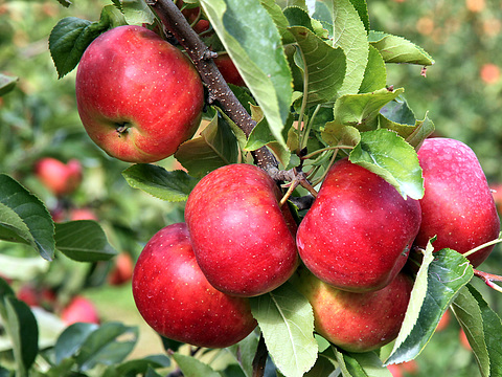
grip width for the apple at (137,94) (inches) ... 3.0
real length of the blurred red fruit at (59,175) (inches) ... 2.7
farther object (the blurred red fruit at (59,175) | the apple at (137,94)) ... blurred red fruit
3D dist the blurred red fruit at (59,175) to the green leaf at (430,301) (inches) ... 38.1
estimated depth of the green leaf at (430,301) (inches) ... 21.2
